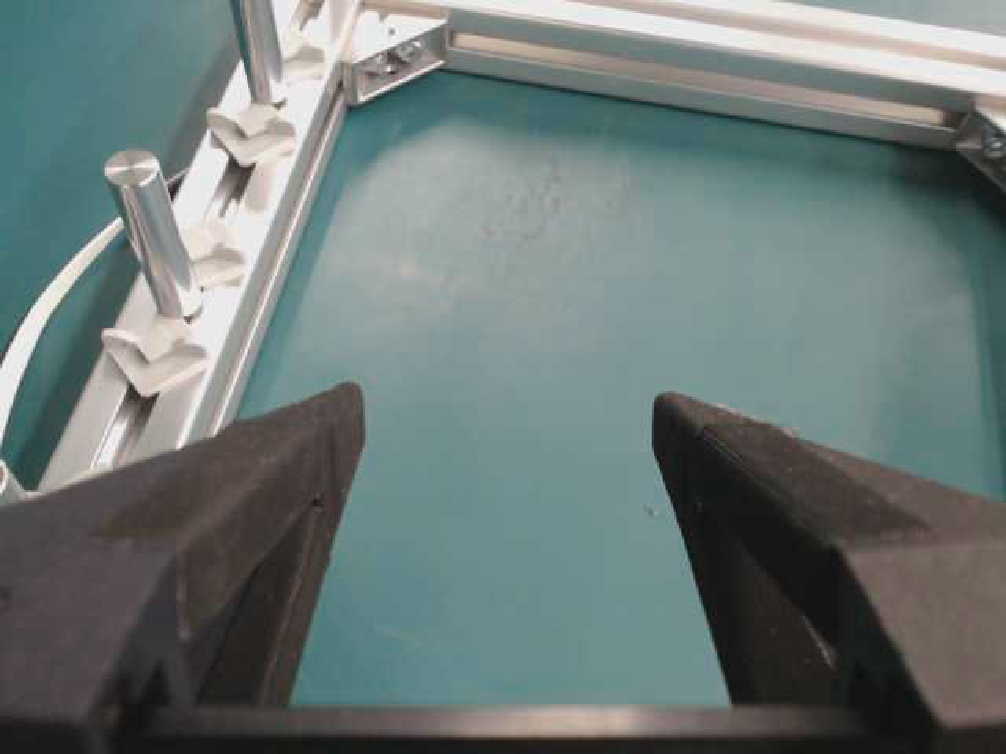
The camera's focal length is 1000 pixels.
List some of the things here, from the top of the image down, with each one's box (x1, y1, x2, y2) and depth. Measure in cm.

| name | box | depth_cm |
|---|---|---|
| silver metal rod | [231, 0, 285, 105] | 28.3 |
| metal corner bracket | [42, 0, 1006, 489] | 33.5 |
| aluminum profile rail | [41, 0, 358, 490] | 28.5 |
| aluminum profile rail | [369, 0, 1006, 149] | 33.6 |
| white plastic holder | [281, 28, 327, 85] | 31.4 |
| white plastic holder | [207, 102, 296, 168] | 29.5 |
| silver metal rod | [105, 151, 201, 319] | 22.2 |
| white plastic holder | [182, 217, 245, 291] | 27.0 |
| white plastic holder | [101, 316, 207, 397] | 25.2 |

